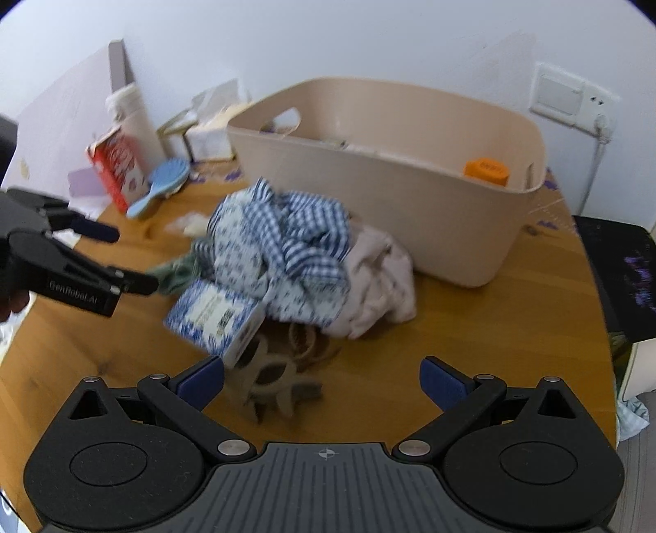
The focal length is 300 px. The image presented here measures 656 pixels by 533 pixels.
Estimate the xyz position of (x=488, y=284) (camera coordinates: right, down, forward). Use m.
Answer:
(0.140, -0.005, 0.240)

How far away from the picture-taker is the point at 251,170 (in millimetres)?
253

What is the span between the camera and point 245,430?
188mm

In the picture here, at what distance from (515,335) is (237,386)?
20.9 centimetres

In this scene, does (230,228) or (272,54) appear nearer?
(230,228)

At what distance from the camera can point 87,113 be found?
438 millimetres

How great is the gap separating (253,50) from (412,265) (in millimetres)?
424

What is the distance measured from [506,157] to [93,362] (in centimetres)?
46.2

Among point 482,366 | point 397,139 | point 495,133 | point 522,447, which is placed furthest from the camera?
point 397,139

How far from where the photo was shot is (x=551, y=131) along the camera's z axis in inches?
12.79

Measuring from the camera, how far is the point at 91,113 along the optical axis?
0.44 meters

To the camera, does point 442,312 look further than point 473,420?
Yes

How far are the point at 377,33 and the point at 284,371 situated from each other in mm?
432

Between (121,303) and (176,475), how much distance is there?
0.28 meters

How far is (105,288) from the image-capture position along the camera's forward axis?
178mm

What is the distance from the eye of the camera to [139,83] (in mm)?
441

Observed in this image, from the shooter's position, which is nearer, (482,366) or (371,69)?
(482,366)

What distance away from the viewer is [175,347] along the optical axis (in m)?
0.23

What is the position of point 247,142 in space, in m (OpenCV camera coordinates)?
(-0.064, -0.121, 0.227)

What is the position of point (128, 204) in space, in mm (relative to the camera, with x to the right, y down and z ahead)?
(-278, -121, 361)

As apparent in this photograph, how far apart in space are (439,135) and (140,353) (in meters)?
0.38

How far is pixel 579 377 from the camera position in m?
0.18

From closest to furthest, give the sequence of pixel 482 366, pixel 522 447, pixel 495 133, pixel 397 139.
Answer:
pixel 522 447, pixel 482 366, pixel 495 133, pixel 397 139
